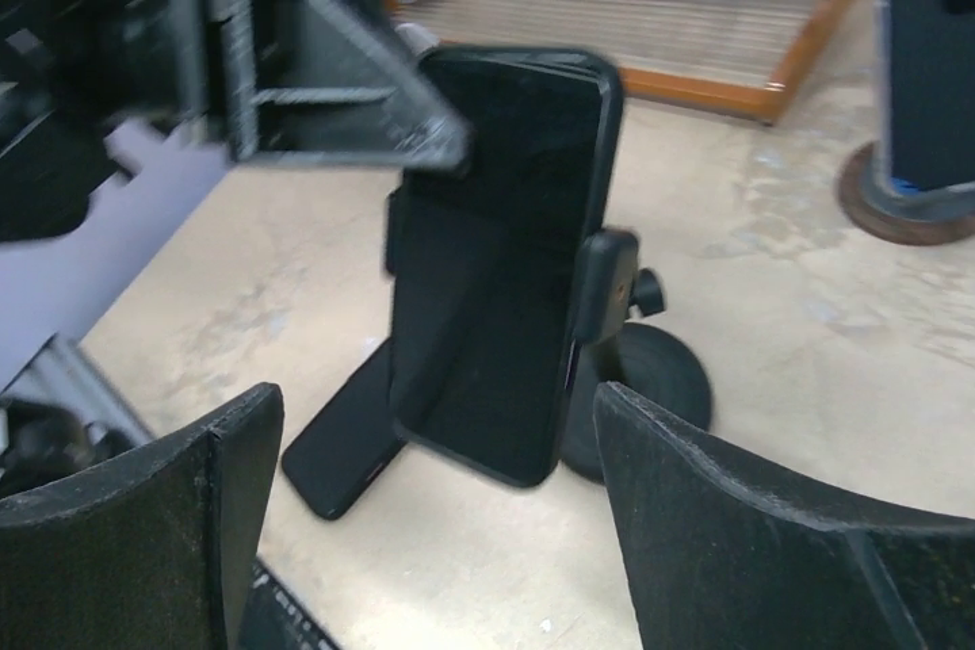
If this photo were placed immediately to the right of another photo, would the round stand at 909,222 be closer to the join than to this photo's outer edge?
no
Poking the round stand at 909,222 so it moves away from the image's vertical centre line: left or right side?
left
